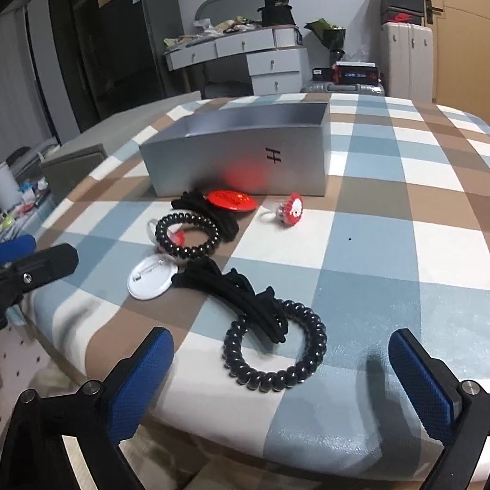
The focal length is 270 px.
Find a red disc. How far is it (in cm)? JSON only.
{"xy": [232, 202], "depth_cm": 21.0}
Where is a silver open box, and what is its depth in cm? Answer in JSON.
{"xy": [241, 162], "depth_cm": 21.9}
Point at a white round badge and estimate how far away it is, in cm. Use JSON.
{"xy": [151, 283], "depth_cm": 17.1}
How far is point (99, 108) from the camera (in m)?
1.782
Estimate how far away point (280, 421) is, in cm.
10.3
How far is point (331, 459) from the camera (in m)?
0.087
